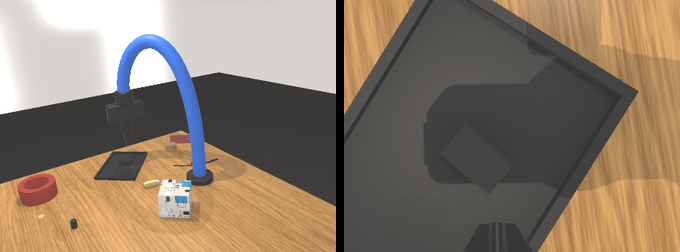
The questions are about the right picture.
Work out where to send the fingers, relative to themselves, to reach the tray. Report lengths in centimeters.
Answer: Left by 6 centimeters / up by 3 centimeters / forward by 8 centimeters
